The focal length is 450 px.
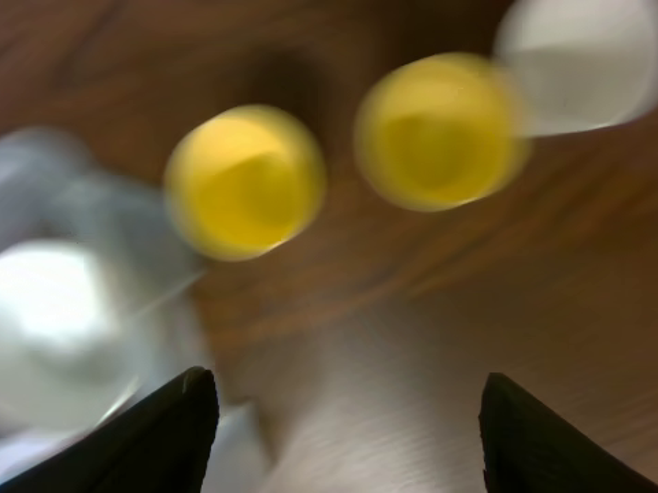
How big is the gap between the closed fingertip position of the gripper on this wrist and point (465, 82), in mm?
190

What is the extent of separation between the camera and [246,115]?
24.0 cm

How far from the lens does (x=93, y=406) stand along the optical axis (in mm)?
299

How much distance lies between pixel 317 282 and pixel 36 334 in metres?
0.20

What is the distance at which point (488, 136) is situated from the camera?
23.1cm

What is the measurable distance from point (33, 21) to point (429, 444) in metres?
0.43

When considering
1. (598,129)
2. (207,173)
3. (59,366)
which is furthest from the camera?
(59,366)

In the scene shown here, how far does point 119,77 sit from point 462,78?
25.4 cm

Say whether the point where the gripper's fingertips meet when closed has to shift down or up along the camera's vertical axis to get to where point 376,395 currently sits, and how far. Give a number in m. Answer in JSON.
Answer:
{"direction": "down", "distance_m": 0.074}

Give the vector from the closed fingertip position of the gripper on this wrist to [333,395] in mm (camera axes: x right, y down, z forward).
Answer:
(1, 75, 234)

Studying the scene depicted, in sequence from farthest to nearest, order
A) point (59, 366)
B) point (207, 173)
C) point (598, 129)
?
point (59, 366) > point (598, 129) > point (207, 173)

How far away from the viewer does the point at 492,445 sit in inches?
3.59

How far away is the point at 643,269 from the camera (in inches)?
11.50

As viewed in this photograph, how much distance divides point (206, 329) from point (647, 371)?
0.32 metres

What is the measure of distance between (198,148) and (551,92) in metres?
0.23

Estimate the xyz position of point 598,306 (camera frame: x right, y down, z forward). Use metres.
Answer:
(0.185, 0.041, 0.298)

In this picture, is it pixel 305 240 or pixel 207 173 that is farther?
pixel 305 240

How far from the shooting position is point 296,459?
33.6cm

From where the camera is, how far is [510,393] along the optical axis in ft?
0.26

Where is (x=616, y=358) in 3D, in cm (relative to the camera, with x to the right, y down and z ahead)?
(19.8, 7.7, 29.8)

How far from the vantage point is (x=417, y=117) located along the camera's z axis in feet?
0.79

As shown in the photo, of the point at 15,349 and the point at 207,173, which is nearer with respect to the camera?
the point at 207,173

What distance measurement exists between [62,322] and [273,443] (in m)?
0.18

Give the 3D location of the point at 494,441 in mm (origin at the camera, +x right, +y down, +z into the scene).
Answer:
(34, 40, 90)

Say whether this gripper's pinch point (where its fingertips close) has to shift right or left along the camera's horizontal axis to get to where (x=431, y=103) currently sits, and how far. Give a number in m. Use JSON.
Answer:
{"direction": "right", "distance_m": 0.052}

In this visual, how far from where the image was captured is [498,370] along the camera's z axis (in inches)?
12.21
